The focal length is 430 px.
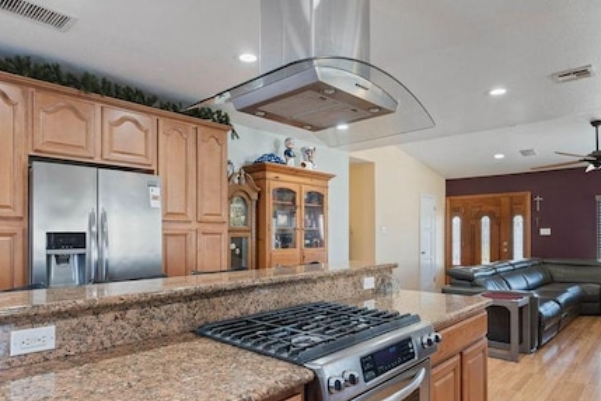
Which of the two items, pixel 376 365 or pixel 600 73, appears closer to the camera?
pixel 376 365

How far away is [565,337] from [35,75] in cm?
588

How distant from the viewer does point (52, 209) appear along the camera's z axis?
103 inches

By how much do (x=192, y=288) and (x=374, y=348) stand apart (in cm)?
68

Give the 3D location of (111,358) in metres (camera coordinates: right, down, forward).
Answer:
(-0.56, 0.47, 1.21)

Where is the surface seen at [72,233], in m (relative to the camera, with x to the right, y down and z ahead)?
(-1.48, 0.22, 2.70)

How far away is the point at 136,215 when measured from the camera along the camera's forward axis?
9.99 feet

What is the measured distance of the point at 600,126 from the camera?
5.74 meters

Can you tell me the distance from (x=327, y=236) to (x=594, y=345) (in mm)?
3140

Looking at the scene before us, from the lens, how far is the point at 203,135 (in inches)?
144

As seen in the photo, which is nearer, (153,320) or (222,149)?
(153,320)

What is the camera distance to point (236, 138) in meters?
4.23

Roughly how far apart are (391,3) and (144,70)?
1796 millimetres

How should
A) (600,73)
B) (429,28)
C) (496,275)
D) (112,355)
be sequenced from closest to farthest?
(112,355) < (429,28) < (600,73) < (496,275)

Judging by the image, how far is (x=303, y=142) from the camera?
5.14 m

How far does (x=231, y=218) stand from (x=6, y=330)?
2961 millimetres

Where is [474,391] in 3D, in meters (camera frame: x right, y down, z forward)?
(0.89, 0.99, 2.16)

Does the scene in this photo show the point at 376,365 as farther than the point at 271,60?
No

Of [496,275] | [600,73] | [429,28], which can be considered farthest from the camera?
[496,275]

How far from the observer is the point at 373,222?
269 inches

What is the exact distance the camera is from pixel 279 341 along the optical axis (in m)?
1.33

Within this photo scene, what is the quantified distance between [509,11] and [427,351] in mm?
1877

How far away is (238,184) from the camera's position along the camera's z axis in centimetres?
404
